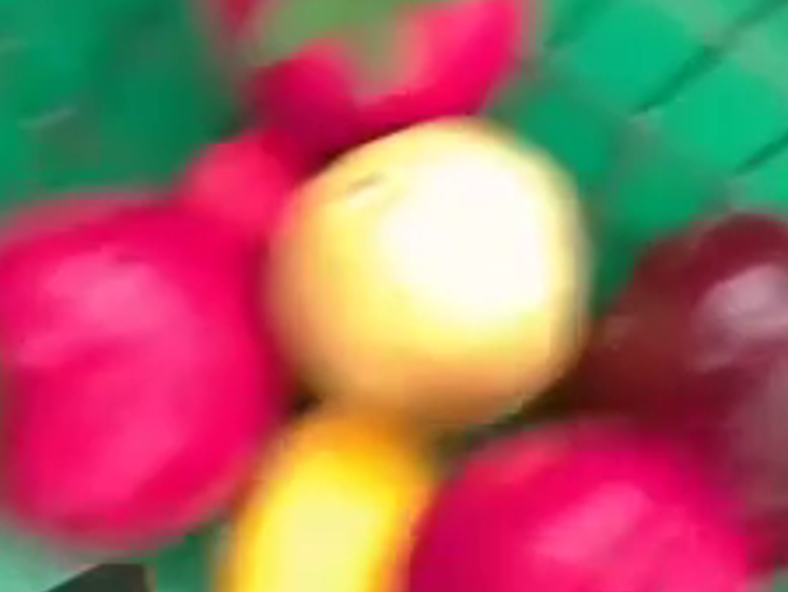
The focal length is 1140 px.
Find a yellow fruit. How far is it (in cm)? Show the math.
Position in the image: (432, 246)
Edges: (271, 273), (586, 273)
Apparent size = 586 - 271 = 315 px
True size: about 5.8 cm
Depth = focal length * true size / apparent size = 1140 * 5.8 / 315 = 21.0 cm
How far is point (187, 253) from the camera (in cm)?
20.0
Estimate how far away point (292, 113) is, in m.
0.218
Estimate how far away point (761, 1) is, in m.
0.291
